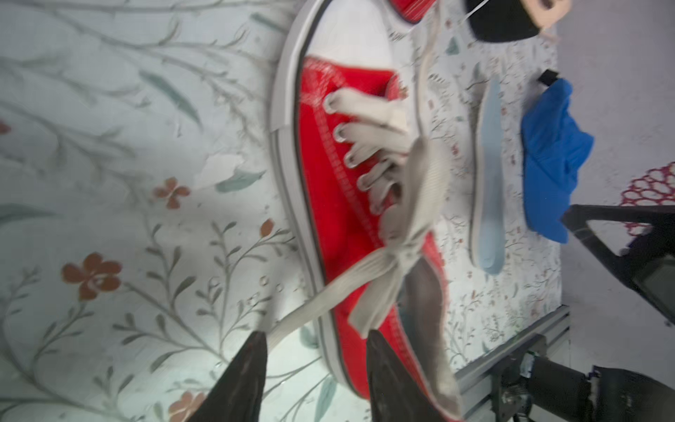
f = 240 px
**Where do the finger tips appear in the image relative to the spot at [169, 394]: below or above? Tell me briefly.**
In the image, the finger tips are above the spot at [169, 394].

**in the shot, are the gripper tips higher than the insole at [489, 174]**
No.

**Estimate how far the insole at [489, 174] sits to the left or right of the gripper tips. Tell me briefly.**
218 mm right to line up with the insole at [489, 174].

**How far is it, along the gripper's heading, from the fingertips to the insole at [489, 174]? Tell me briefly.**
227 mm forward.

